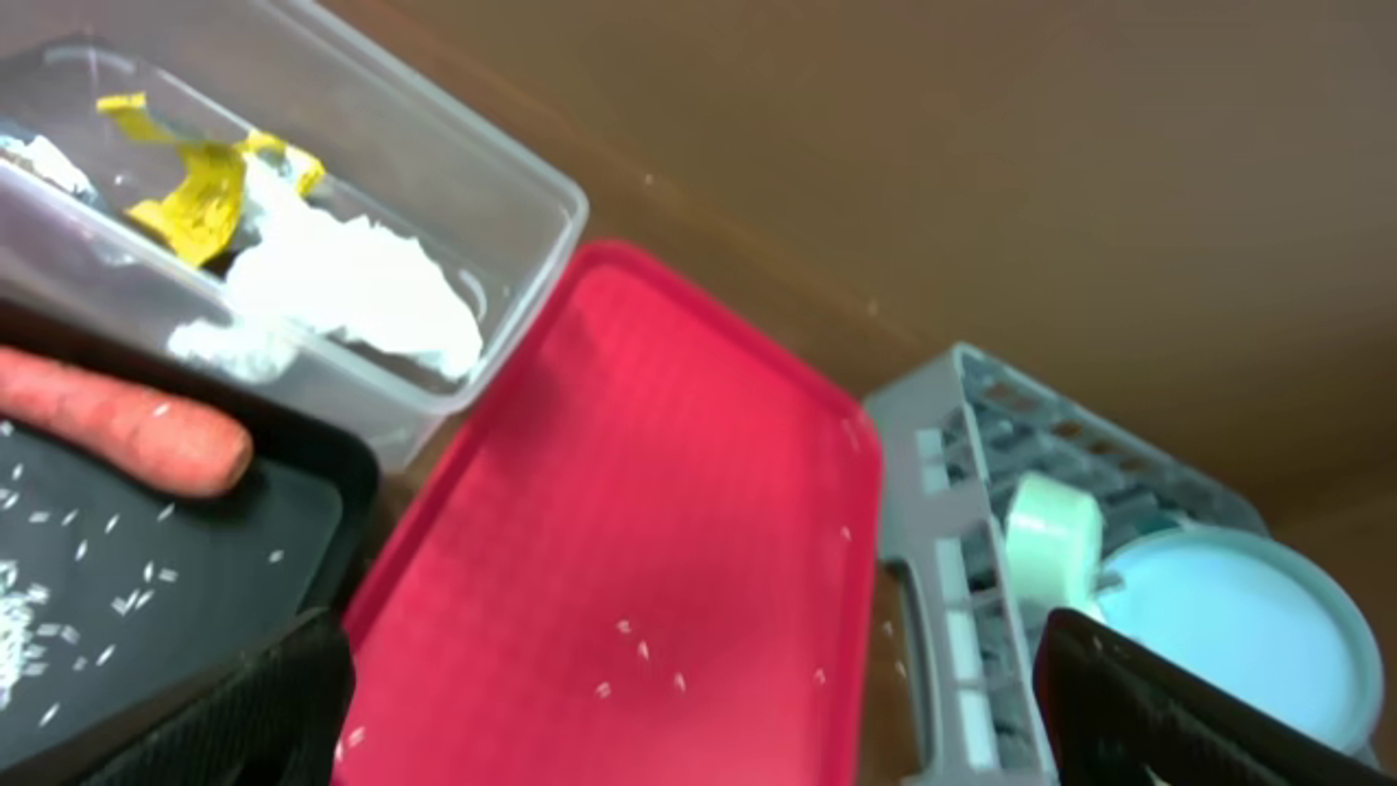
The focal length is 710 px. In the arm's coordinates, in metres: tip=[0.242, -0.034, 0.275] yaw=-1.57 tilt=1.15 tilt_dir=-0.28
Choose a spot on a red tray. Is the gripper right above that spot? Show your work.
Red tray: at (607, 618)
Where the gripper would land: below the picture
Gap right in the picture: about 0.119 m
Gap up in the picture: about 0.100 m
Picture right, in the arm's axes = (cos(yaw), sin(yaw)) = (cos(-1.57), sin(-1.57)) = (0.001, -1.000)
Picture up, in the arm's axes = (-sin(yaw), cos(yaw)) = (1.000, 0.001)
Move = gap right * picture right + gap up * picture up = 0.119 * (0.001, -1.000) + 0.100 * (1.000, 0.001) = (0.100, -0.119) m
Target = tip + move = (0.242, -0.034) + (0.100, -0.119) = (0.342, -0.153) m
Distance to move = sqrt(0.100^2 + (-0.119)^2) = 0.155 m
Lined up (within 0.02 m)? 0.155 >= 0.02, so no
